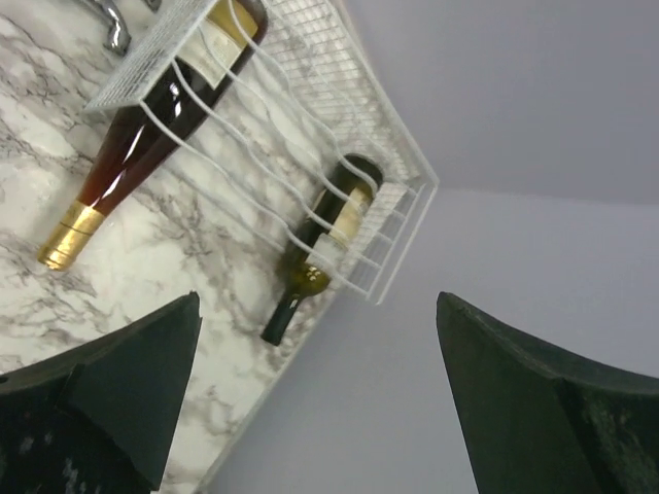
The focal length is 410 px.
### In three-dimensional space, how far apart are the wine bottle at (136, 146) and the gold cap at (69, 237)? Use a full sentence.
Between the wine bottle at (136, 146) and the gold cap at (69, 237), the distance is 101 mm.

### The gold cap length? Use a full sentence.
The true length of the gold cap, not its pixel size, is 63 mm.

